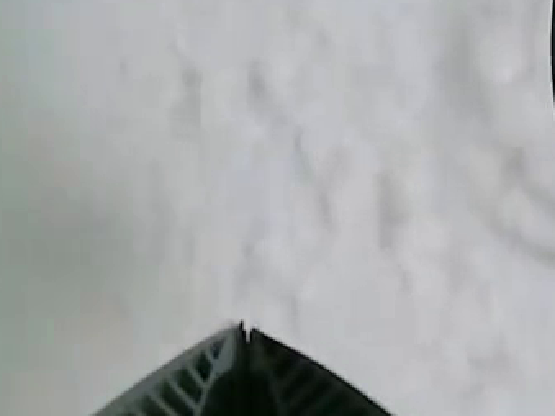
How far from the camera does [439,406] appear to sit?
0.661 ft

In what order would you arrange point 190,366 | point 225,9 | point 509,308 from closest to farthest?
point 190,366
point 509,308
point 225,9

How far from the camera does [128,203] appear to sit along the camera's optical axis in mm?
224

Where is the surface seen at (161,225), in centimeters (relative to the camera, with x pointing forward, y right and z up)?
(22.1, -3.5, -0.5)

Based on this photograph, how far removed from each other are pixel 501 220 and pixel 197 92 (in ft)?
0.316

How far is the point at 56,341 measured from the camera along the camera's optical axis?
0.224 meters

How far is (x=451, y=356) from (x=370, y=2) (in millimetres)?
104

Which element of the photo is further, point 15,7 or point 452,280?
point 15,7

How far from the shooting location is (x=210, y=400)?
0.109m

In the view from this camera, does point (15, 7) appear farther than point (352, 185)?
Yes

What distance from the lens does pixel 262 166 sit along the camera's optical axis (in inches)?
8.55

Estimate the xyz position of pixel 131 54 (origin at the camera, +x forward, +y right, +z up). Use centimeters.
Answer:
(22.8, -4.5, 4.7)

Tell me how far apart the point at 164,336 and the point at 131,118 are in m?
0.066

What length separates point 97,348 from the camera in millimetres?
221

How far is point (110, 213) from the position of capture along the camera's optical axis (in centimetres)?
22.5

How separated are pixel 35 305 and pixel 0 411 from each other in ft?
0.110

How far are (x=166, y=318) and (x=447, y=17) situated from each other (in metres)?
0.120

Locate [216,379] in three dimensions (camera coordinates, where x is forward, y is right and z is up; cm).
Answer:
(11.3, -0.9, -2.6)

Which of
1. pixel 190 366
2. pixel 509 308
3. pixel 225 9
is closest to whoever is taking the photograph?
pixel 190 366

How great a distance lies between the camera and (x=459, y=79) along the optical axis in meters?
0.209

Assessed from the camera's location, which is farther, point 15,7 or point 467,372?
point 15,7

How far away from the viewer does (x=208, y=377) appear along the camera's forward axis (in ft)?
0.379

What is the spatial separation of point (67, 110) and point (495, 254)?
135 mm
